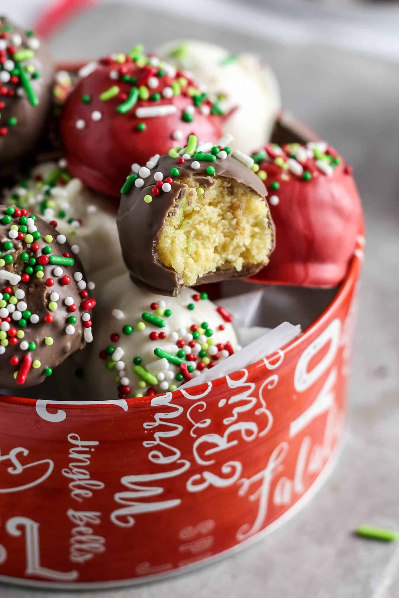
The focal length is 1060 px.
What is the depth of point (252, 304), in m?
0.28
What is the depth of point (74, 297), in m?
0.24
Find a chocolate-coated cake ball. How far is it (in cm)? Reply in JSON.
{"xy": [152, 341], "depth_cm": 24.5}
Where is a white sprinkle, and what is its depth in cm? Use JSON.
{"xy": [155, 111], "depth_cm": 26.3}
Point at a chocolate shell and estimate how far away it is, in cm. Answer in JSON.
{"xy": [166, 204], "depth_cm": 23.0}
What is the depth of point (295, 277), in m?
0.27
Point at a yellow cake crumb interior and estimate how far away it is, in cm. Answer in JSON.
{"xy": [215, 230], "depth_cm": 24.2}
